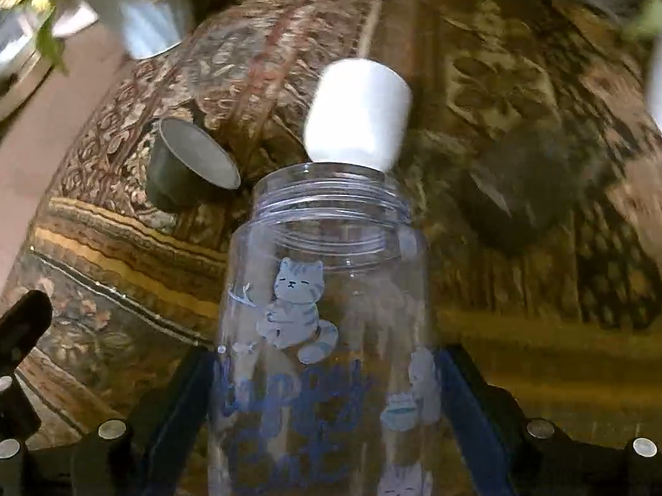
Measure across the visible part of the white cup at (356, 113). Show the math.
True span ≈ 6.4 cm
Edge pixels: (312, 104), (406, 123)
Apparent span = √((406 - 312)² + (123 - 104)²) = 96 px
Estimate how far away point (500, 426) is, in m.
0.073
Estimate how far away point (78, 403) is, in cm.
23.0
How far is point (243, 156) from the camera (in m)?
0.303
